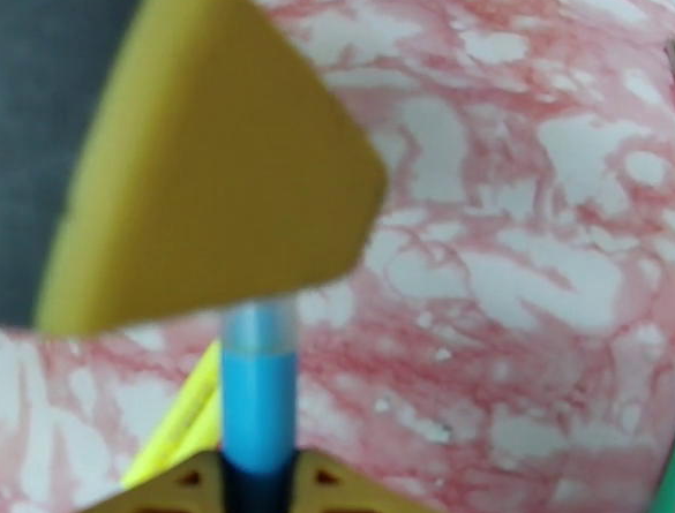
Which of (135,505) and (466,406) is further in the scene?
(466,406)

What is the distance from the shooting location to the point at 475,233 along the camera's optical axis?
24.3 cm

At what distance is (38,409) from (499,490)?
26.2cm

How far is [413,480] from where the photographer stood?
0.642 feet

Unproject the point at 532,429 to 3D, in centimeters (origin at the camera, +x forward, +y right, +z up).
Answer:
(19.5, 9.2, -7.8)

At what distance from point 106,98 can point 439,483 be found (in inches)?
8.18

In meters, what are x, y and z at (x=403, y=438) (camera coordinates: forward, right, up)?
(0.205, 0.032, -0.082)

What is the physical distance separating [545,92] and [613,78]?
0.060 m

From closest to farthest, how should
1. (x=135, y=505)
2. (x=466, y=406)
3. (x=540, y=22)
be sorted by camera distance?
(x=135, y=505) < (x=466, y=406) < (x=540, y=22)

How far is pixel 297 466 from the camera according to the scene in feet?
0.266

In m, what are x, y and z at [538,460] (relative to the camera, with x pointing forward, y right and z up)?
(0.188, 0.094, -0.092)

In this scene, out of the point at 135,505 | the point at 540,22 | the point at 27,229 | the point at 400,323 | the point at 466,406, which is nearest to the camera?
the point at 27,229

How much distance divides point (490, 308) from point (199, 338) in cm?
15.1

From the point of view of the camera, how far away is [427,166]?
0.267 m

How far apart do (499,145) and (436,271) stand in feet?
0.289

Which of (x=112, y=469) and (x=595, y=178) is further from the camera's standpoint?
(x=595, y=178)

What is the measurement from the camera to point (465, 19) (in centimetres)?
31.8

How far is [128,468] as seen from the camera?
218 millimetres

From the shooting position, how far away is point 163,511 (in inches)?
2.56

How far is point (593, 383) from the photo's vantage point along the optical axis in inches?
7.75

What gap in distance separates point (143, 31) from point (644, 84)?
0.345 meters

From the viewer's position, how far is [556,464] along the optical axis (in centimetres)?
18.5

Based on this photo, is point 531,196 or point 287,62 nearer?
point 287,62
